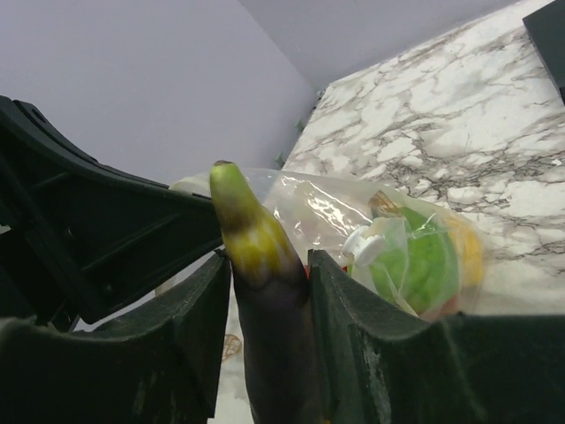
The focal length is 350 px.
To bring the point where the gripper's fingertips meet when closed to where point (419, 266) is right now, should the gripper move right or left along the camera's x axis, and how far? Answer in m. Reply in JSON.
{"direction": "right", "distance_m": 0.085}

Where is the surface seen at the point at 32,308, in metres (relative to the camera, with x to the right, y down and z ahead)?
(-0.094, 0.035, 0.127)

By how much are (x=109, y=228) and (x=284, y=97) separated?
0.691 meters

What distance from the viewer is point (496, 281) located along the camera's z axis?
11.58 inches

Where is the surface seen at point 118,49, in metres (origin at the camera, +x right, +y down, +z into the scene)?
(-0.278, -0.274, 0.571)

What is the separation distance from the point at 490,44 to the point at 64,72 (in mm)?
627

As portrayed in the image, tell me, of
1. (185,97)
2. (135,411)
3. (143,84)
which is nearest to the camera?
(135,411)

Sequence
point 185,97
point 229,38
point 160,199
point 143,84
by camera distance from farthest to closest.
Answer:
point 229,38 → point 185,97 → point 143,84 → point 160,199

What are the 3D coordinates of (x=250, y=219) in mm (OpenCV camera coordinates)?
(-13, 2, 129)

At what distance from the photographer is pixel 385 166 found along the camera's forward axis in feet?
1.585

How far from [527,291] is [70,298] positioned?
1.029ft

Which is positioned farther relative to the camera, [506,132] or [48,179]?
[506,132]

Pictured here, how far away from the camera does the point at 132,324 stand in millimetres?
74

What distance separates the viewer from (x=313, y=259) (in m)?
0.135

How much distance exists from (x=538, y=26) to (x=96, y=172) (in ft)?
1.636

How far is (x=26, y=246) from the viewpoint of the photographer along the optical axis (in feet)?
0.447

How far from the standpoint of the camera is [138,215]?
0.160 m

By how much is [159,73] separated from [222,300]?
0.590 metres

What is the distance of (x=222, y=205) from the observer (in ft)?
0.410

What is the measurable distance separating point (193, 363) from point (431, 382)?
0.074m

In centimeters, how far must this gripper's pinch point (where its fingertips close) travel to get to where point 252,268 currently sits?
2.1

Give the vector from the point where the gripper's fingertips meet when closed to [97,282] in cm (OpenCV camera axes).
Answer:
(-7.9, 1.1, 0.6)

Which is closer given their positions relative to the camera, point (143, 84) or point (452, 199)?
point (452, 199)

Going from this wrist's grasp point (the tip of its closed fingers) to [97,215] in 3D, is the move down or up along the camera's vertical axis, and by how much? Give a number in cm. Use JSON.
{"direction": "up", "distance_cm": 1.9}

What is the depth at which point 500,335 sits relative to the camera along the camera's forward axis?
0.104ft

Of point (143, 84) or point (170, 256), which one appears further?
point (143, 84)

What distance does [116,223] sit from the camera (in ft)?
0.517
